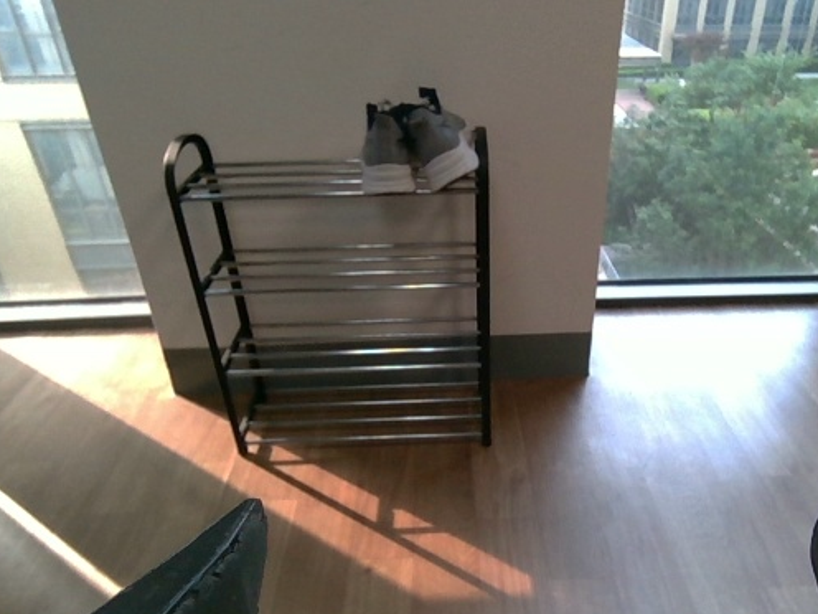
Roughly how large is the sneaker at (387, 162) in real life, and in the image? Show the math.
Actual size ≈ 11.1 cm
Edges: (384, 110), (389, 192)
Apparent size = √((389 − 384)² + (192 − 110)²) = 82 px
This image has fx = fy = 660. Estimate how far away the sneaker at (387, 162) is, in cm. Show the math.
Depth = focal length × actual size / apparent size = 660 × 11.1 / 82 = 89.3 cm
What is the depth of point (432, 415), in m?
1.245
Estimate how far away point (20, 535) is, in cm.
98.2
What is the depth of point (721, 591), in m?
0.944
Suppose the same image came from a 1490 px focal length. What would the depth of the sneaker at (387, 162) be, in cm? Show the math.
Depth = focal length × actual size / apparent size = 1490 × 11.1 / 82 = 201.7 cm
